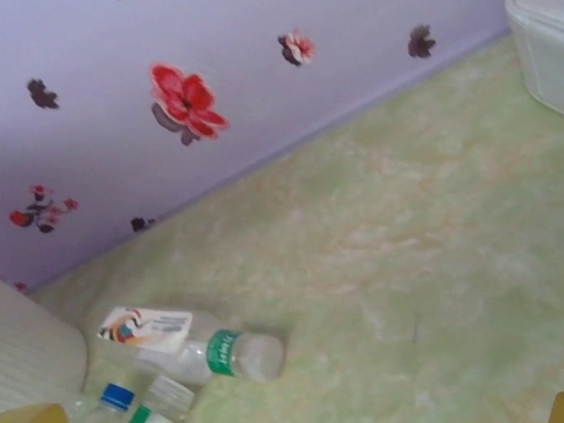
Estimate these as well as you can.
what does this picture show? a few clear plastic bottles and a printed card on a green marbled surface beside a flowery purple wall.
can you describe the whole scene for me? a pale green marbled surface runs up against a lavender wall with red and dark flower designs. some clear plastic bottles are grouped at the lower left, with a white printed card resting on one of them. there are whitish objects at the left edge and in the top right corner, and bits of yellow show at the bottom corners.
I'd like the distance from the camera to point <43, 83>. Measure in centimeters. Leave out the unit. 59.5
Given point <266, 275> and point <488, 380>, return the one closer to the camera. point <488, 380>
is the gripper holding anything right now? no, nothing that can be seen
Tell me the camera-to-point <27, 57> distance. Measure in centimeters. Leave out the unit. 57.2
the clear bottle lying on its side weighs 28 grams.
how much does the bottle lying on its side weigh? 28 grams
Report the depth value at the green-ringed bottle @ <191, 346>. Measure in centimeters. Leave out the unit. 43.0
